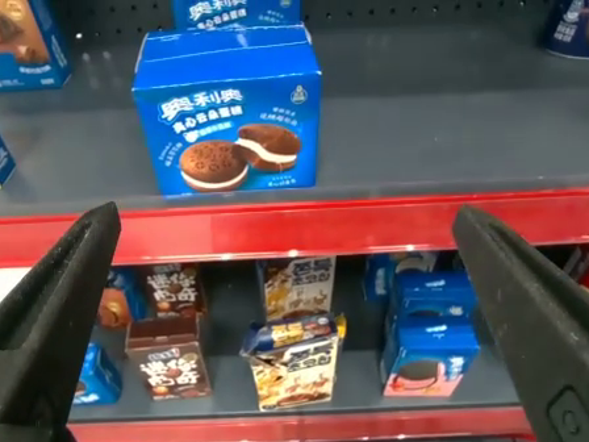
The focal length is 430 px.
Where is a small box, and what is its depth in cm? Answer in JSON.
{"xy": [163, 340], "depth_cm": 57.6}
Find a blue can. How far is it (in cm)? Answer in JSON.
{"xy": [587, 21], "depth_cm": 40.3}
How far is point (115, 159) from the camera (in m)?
0.353
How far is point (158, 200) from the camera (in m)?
0.310
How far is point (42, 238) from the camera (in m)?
0.329
